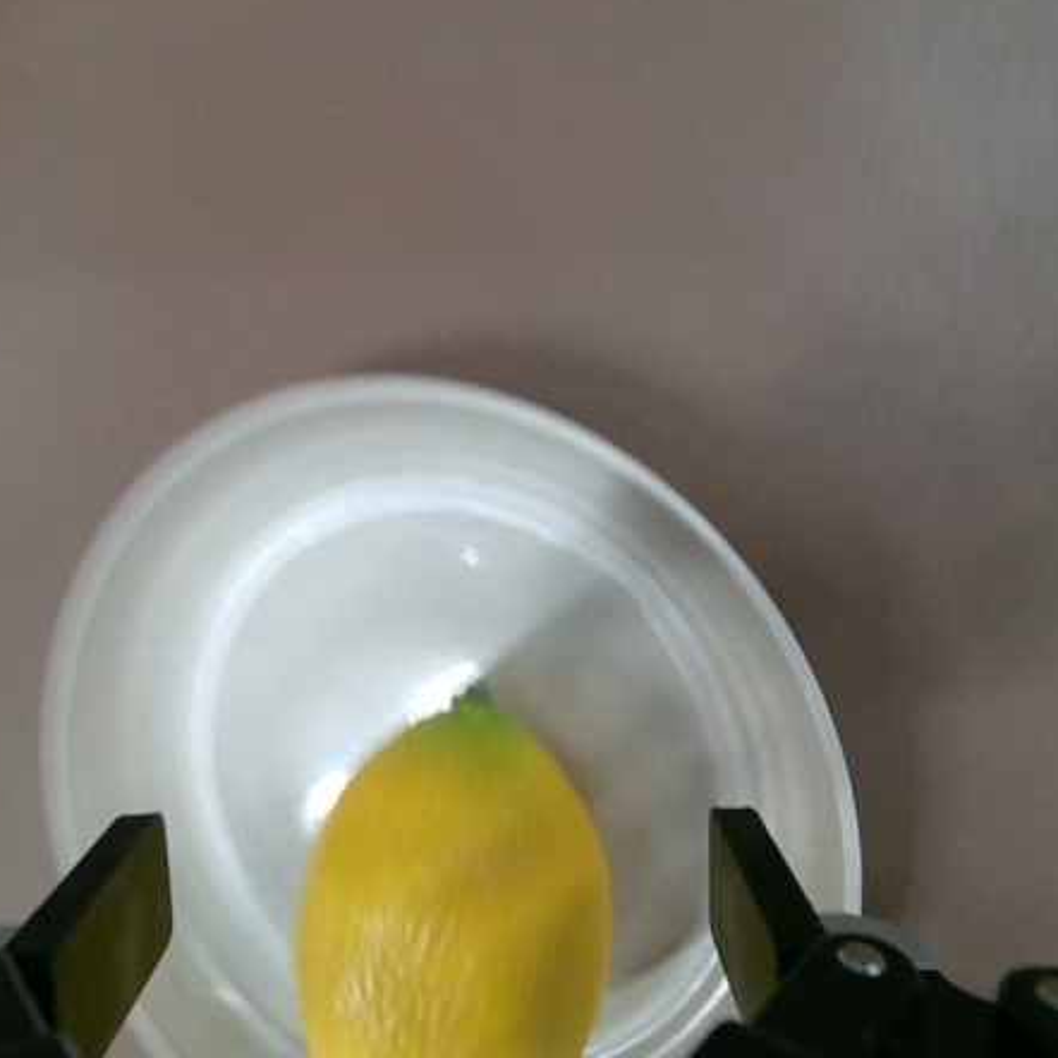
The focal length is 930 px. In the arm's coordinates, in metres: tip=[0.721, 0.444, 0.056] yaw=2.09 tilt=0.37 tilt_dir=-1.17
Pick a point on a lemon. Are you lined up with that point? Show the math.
Lemon: pixel (453, 927)
Going straight down, the gripper lands at: (462, 805)
Gap right in the image: about 0.002 m
Gap up in the image: about -0.018 m
Image right, in the arm's axes = (cos(yaw), sin(yaw)) = (cos(2.09), sin(2.09)) = (-0.496, 0.868)
Image up, in the arm's axes = (-sin(yaw), cos(yaw)) = (-0.868, -0.496)
Move = gap right * image right + gap up * image up = 0.002 * (-0.496, 0.868) + (-0.018) * (-0.868, -0.496) = (0.015, 0.011) m
New position = tip + move = (0.721, 0.444) + (0.015, 0.011) = (0.736, 0.455) m
Length of the move = sqrt(0.015^2 + 0.011^2) = 0.019 m
Lined up (within 0.02 m)? 0.019 < 0.02, so yes
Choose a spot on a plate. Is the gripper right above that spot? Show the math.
Plate: pixel (362, 544)
Going straight down, the gripper lands at: (462, 805)
Gap right in the image: about -0.037 m
Gap up in the image: about 0.043 m
Image right, in the arm's axes = (cos(yaw), sin(yaw)) = (cos(2.09), sin(2.09)) = (-0.496, 0.868)
Image up, in the arm's axes = (-sin(yaw), cos(yaw)) = (-0.868, -0.496)
Move = gap right * image right + gap up * image up = -0.037 * (-0.496, 0.868) + 0.043 * (-0.868, -0.496) = (-0.019, -0.053) m
New position = tip + move = (0.721, 0.444) + (-0.019, -0.053) = (0.702, 0.391) m
Length of the move = sqrt((-0.019)^2 + (-0.053)^2) = 0.056 m
Lined up (within 0.02 m)? 0.056 >= 0.02, so no
